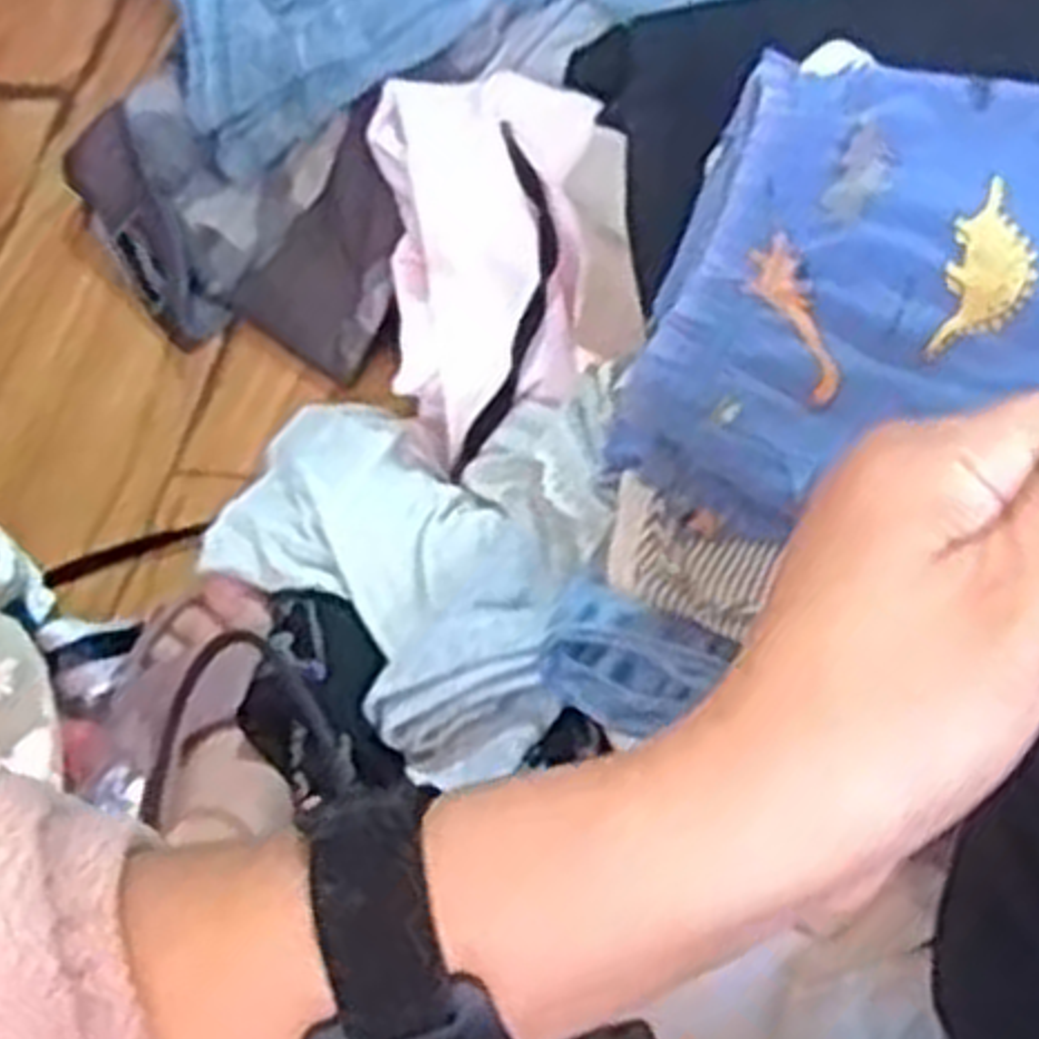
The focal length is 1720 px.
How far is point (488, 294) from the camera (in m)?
0.734
